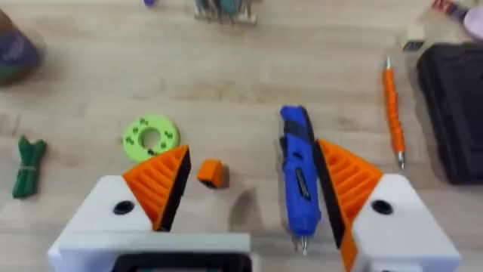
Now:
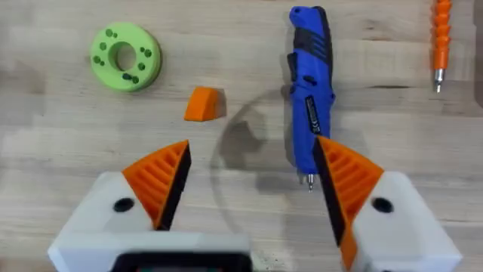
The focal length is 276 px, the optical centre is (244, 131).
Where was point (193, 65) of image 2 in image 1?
[204, 146]
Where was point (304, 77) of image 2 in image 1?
[293, 153]
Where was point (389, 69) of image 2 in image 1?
[361, 152]
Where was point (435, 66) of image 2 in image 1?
[397, 149]
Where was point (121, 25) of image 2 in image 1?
[152, 115]
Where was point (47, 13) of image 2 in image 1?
[97, 107]
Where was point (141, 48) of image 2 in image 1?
[165, 131]
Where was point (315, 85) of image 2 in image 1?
[302, 159]
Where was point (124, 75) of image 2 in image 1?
[149, 151]
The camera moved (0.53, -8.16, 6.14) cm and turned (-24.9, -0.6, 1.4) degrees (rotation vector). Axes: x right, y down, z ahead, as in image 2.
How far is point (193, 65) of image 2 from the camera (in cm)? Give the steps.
In image 1: (204, 146)
Lens distortion: small
Corrected for the turn = (204, 146) rotated by (24.9, 0.6, -1.4) degrees = (203, 22)
Shift in y = 22 - 65 = -43 px
Pixels from centre = 22 - 131 = -109 px
Depth = (focal length * move down - pixels from centre * move ahead) / shift = (276 * (-8.16) - (-109) * 6.14) / (-43) = (-2252.16 - (-669.26)) / (-43) = -1582.9 / (-43) = 36.8 cm
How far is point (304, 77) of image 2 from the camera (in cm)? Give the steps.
In image 1: (293, 153)
Lens distortion: small
Corrected for the turn = (293, 153) rotated by (24.9, 0.6, -1.4) degrees = (298, 27)
Shift in y = 27 - 77 = -50 px
Pixels from centre = 27 - 131 = -104 px
Depth = (focal length * move down - pixels from centre * move ahead) / shift = (276 * (-8.16) - (-104) * 6.14) / (-50) = (-2252.16 - (-638.56)) / (-50) = -1613.6 / (-50) = 32.3 cm
